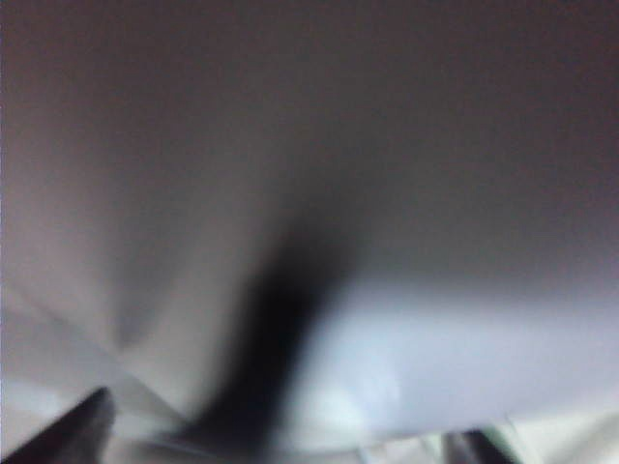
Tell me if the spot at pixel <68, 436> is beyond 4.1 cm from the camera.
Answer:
Yes.
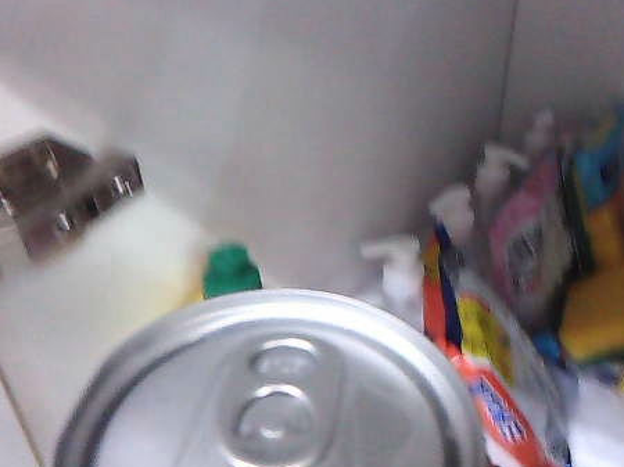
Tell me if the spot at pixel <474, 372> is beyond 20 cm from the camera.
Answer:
Yes.
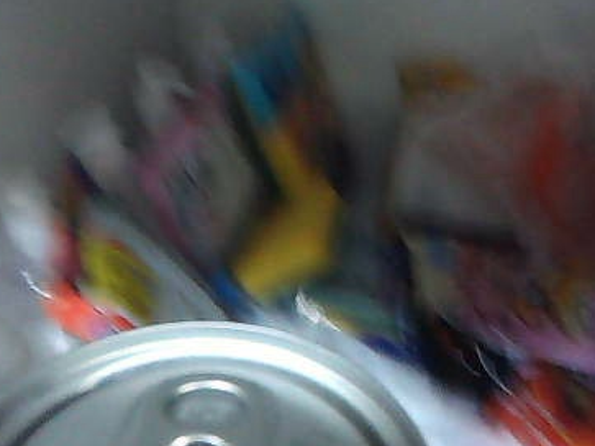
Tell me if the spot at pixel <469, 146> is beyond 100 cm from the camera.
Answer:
No.
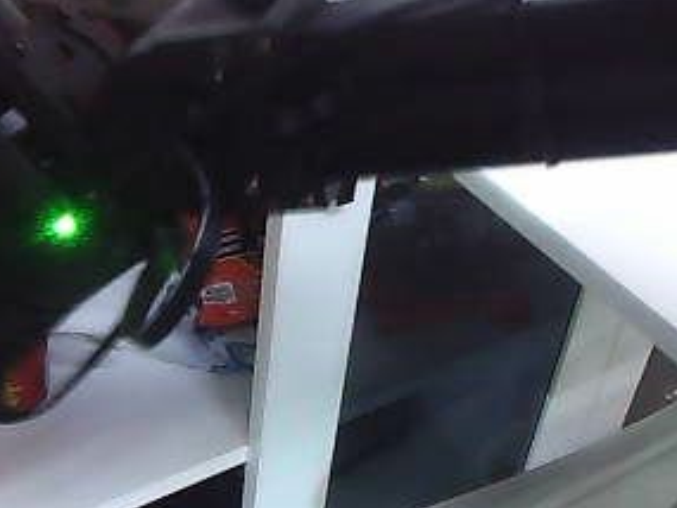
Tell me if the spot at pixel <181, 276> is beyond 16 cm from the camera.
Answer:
Yes.
